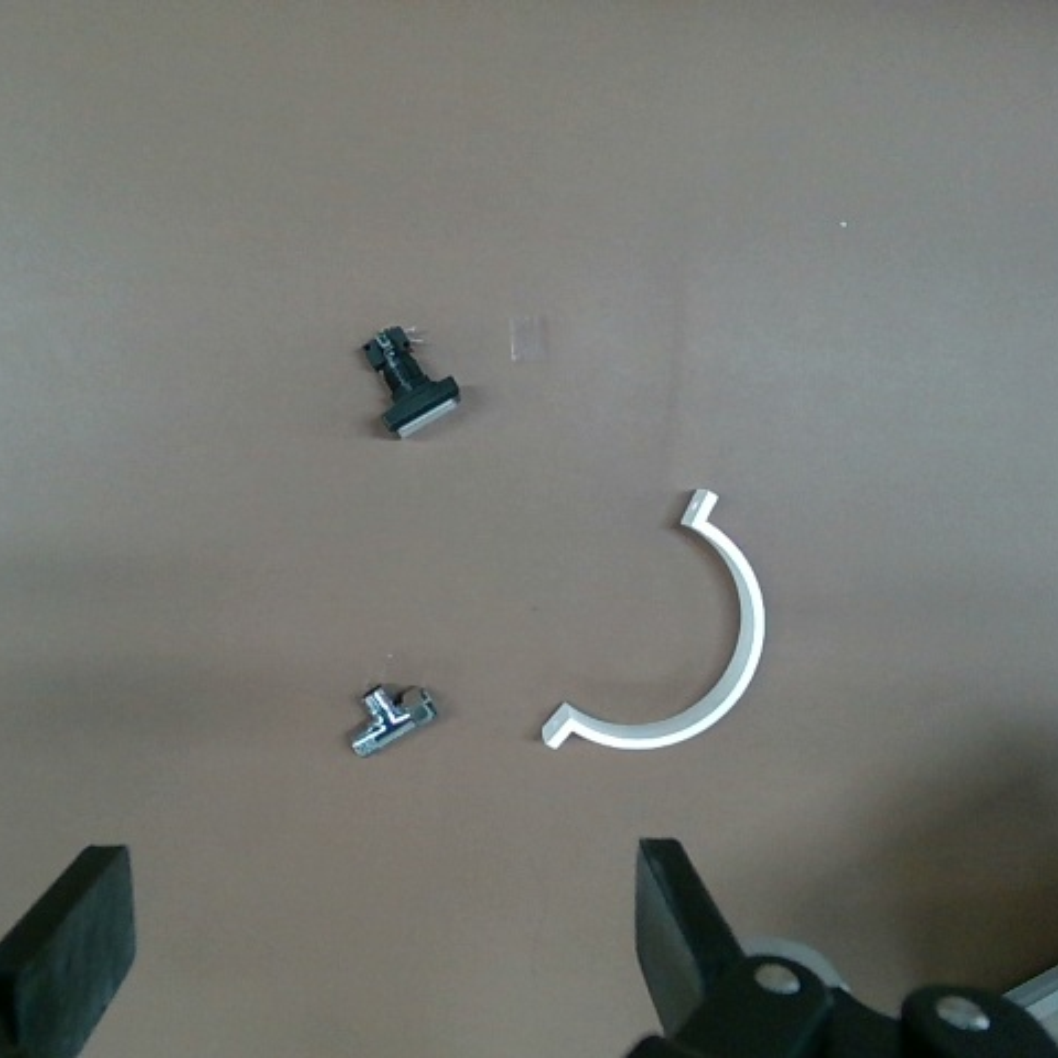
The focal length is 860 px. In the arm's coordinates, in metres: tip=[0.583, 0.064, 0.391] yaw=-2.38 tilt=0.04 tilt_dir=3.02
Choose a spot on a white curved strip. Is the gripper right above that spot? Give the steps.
White curved strip: at (571, 721)
Where the gripper would land: (414, 564)
Error right in the picture ~ 0.101 m
Error up in the picture ~ -0.104 m
Picture right, in the arm's axes = (cos(yaw), sin(yaw)) = (cos(-2.38), sin(-2.38)) = (-0.724, -0.690)
Picture up, in the arm's axes = (-sin(yaw), cos(yaw)) = (0.690, -0.724)
Move = error right * picture right + error up * picture up = 0.101 * (-0.724, -0.690) + (-0.104) * (0.690, -0.724) = (-0.145, 0.006) m
Target = tip + move = (0.583, 0.064) + (-0.145, 0.006) = (0.438, 0.070) m
Length of the move = sqrt((-0.145)**2 + 0.006**2) = 0.145 m
Lined up (within 0.02 m)? 0.145 >= 0.02, so no
